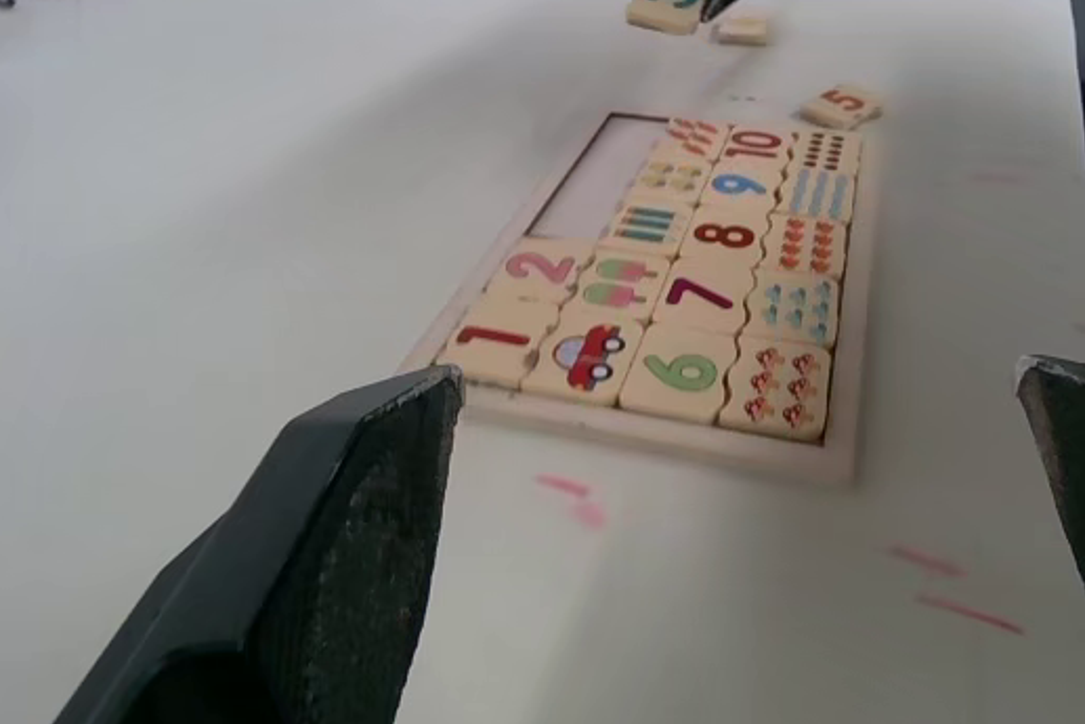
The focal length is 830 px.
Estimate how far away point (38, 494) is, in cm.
20.3
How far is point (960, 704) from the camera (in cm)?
16.7
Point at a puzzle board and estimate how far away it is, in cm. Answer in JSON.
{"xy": [672, 299], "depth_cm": 26.6}
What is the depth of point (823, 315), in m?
0.262
